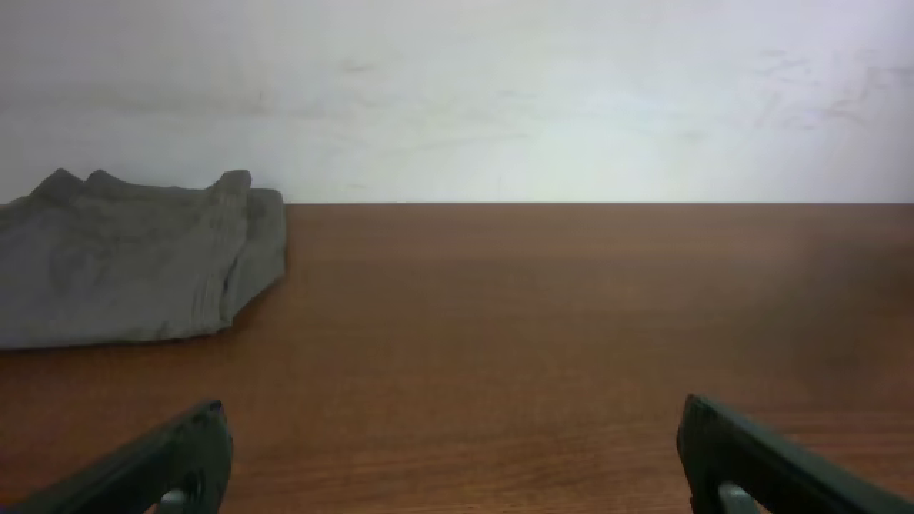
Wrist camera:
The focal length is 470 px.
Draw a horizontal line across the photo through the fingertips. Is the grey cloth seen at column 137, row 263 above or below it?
above
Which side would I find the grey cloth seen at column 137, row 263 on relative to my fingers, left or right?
left
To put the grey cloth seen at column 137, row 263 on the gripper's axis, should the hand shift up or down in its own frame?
down
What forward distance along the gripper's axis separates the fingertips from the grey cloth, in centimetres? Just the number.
30.0
